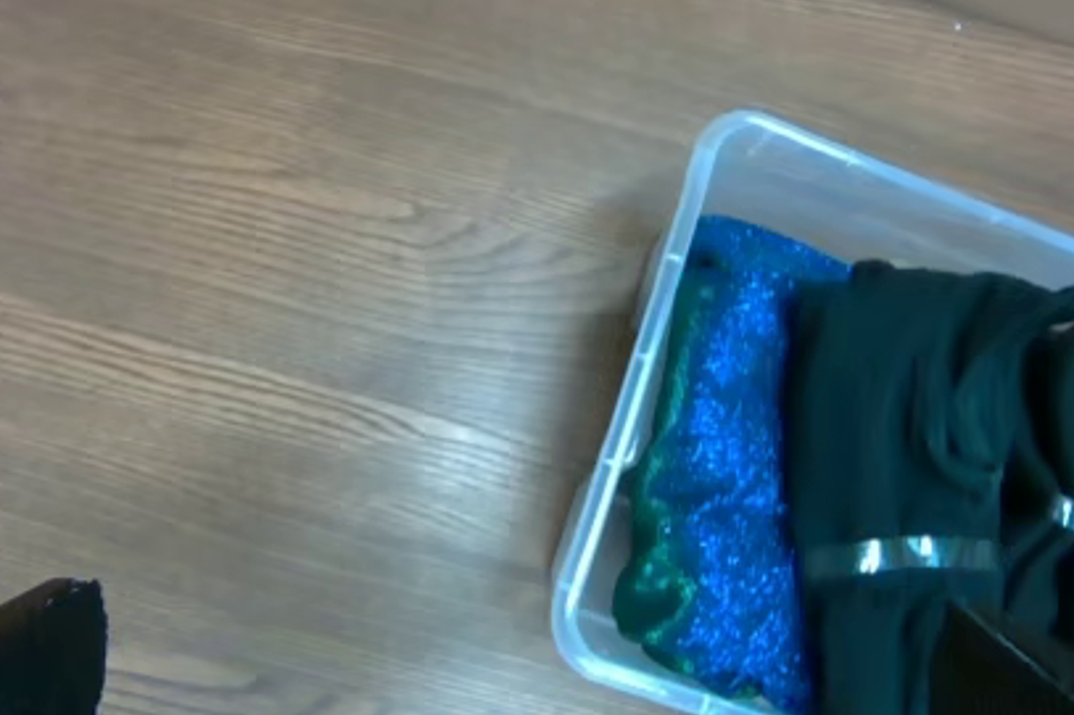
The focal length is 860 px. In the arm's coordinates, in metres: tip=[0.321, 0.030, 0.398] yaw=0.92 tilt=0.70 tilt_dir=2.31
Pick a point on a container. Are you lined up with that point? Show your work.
Container: pixel (777, 178)
Where the gripper would land, going straight down: (404, 547)
Error right in the image: about 0.184 m
Error up in the image: about 0.192 m
Image right, in the arm's axes = (cos(yaw), sin(yaw)) = (cos(0.92), sin(0.92)) = (0.606, 0.796)
Image up, in the arm's axes = (-sin(yaw), cos(yaw)) = (-0.796, 0.606)
Move = error right * image right + error up * image up = 0.184 * (0.606, 0.796) + 0.192 * (-0.796, 0.606) = (-0.041, 0.263) m
Target = tip + move = (0.321, 0.030) + (-0.041, 0.263) = (0.280, 0.293) m
Distance to move = sqrt((-0.041)^2 + 0.263^2) = 0.266 m
Lined up (within 0.02 m)? 0.266 >= 0.02, so no
